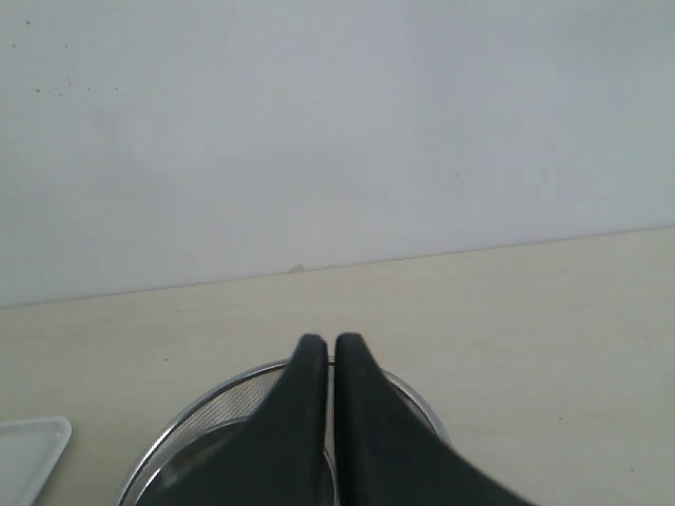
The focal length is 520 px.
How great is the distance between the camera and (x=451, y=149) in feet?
1.799

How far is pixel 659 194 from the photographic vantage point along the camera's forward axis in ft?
1.821

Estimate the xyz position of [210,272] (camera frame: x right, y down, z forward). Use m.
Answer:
(-0.162, 0.058, 0.672)

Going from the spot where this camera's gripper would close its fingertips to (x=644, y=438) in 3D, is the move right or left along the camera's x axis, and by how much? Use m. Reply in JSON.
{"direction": "right", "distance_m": 0.221}

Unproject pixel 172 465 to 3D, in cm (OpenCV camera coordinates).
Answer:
(-11.6, 16.9, 37.4)

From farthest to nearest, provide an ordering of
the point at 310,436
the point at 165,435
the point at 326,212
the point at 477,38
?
1. the point at 326,212
2. the point at 477,38
3. the point at 165,435
4. the point at 310,436

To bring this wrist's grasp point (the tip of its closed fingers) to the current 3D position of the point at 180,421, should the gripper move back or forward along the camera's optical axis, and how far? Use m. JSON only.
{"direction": "forward", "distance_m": 0.262}

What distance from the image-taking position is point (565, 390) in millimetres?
424

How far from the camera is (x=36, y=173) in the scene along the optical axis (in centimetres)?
61.5

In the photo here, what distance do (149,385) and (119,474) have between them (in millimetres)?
105

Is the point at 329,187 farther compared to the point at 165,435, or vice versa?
the point at 329,187

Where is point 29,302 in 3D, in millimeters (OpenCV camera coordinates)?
(-428, 104, 733)

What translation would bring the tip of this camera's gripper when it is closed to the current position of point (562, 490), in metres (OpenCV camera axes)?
(0.154, 0.146, 0.235)

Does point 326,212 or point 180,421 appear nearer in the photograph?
point 180,421

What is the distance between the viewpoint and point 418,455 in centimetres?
7.1

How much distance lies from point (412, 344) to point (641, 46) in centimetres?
34.6

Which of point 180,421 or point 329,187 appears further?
point 329,187

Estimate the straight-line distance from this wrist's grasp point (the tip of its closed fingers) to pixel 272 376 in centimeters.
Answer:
31.4

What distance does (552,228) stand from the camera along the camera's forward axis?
1.936 feet

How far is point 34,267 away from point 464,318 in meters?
0.558

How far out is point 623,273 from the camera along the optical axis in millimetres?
529

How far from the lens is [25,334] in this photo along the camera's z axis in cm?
68.0

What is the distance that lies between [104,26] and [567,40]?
17.35 inches

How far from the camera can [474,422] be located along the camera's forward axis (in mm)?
417

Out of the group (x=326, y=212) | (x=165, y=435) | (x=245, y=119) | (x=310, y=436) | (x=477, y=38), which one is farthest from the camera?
(x=326, y=212)

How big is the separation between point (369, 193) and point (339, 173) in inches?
1.66

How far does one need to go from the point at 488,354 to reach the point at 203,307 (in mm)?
350
